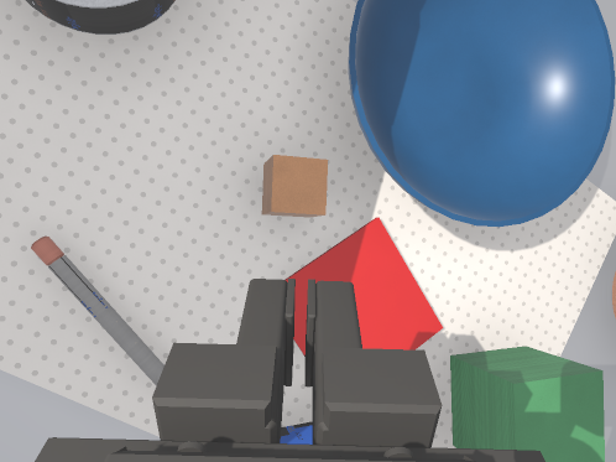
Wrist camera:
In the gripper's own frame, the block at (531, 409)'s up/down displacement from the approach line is 0.10 meters down.
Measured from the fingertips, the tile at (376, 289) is 0.14 meters away.
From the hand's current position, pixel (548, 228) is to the right.
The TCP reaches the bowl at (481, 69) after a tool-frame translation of 0.11 meters to the right, 0.04 meters up and 0.19 meters forward.
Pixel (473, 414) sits 0.18 meters from the gripper's fingertips.
